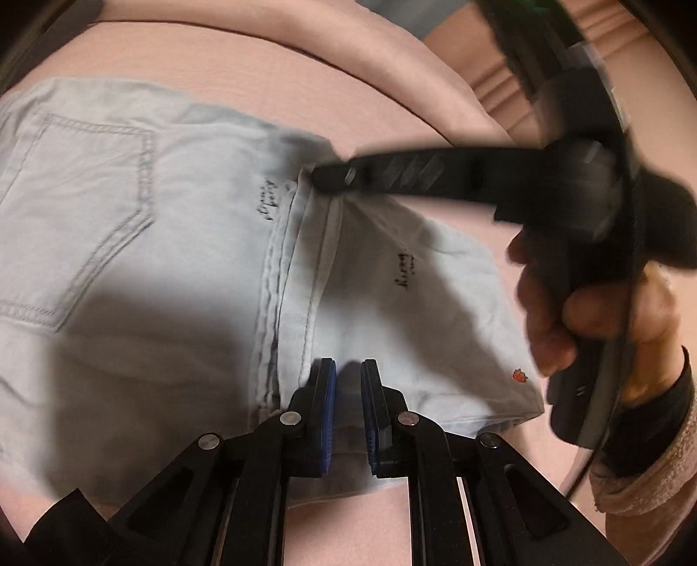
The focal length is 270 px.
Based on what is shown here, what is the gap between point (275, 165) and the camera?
5.17 inches

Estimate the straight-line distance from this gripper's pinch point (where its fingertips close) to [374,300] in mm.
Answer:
35

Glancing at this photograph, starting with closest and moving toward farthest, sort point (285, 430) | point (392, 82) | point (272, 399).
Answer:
1. point (285, 430)
2. point (272, 399)
3. point (392, 82)

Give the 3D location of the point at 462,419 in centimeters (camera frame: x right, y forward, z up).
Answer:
(6.4, 13.0, -6.9)

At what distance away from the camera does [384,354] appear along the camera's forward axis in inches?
4.90

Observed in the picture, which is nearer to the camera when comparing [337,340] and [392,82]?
[337,340]

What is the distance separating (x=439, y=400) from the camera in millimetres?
129

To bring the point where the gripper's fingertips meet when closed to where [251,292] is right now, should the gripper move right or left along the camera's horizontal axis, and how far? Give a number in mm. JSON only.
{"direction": "left", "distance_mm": 38}

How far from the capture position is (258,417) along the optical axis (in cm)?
8.8

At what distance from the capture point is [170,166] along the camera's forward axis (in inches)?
3.71

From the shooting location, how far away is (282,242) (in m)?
0.12

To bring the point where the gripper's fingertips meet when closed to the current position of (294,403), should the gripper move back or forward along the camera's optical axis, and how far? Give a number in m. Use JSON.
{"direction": "back", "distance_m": 0.049}

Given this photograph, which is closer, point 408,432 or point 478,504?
point 478,504

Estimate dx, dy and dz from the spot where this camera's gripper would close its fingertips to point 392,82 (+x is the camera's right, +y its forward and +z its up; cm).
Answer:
(6.5, 16.3, 33.9)

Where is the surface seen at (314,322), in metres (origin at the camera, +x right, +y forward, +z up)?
(-0.014, 0.111, -0.011)

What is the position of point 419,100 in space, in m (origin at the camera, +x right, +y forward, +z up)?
(0.108, 0.320, 0.295)

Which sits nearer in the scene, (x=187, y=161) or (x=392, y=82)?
(x=187, y=161)

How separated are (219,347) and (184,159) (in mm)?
90

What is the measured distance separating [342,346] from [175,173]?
0.11m

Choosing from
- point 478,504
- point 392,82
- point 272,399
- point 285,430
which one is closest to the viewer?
point 478,504

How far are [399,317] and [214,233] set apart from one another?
96 millimetres

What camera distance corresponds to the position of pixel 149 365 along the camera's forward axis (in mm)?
73

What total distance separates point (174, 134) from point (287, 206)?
0.08m

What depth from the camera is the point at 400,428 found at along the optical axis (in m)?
0.07

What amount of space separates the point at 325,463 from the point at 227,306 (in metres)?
0.07

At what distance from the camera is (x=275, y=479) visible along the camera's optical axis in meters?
0.05
